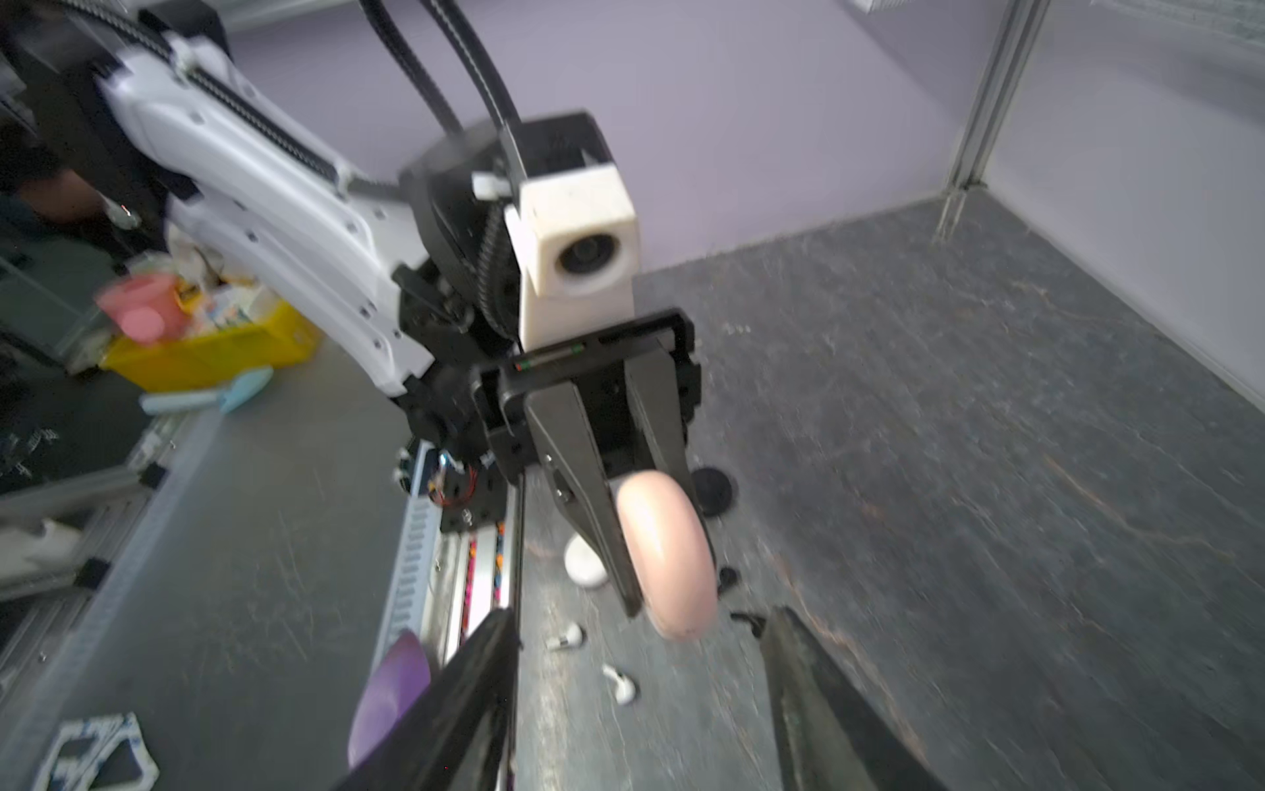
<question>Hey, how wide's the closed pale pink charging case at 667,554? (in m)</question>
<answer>0.024 m</answer>
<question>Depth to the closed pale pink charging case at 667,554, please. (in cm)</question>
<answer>13.0 cm</answer>
